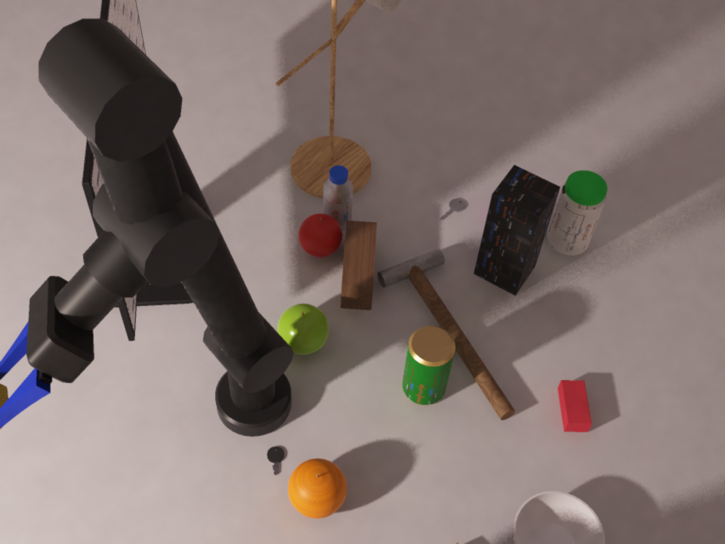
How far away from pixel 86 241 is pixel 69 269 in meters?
0.060

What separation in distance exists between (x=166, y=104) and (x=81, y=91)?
69 millimetres

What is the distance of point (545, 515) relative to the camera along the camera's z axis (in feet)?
4.261

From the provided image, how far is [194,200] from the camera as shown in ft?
3.053

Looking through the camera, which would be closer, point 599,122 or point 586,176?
point 586,176

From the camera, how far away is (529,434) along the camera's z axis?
54.46 inches

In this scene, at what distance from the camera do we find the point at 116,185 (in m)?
0.835

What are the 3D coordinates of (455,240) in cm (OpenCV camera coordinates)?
(15.6, -5.3, 159.0)

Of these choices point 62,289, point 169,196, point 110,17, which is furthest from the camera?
point 110,17

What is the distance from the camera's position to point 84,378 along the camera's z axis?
1.407 m

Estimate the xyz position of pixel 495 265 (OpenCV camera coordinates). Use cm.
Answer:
(21.0, -1.0, 150.2)

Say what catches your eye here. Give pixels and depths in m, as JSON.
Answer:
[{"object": "block", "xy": [574, 406], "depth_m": 1.384}, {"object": "bottle", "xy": [338, 196], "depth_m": 1.520}]

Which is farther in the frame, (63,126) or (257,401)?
(63,126)

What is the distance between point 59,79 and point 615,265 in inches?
41.41

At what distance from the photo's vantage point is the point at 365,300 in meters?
1.478

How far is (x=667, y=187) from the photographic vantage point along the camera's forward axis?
168.1 centimetres

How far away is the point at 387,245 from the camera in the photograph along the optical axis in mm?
1577

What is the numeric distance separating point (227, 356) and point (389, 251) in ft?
1.410
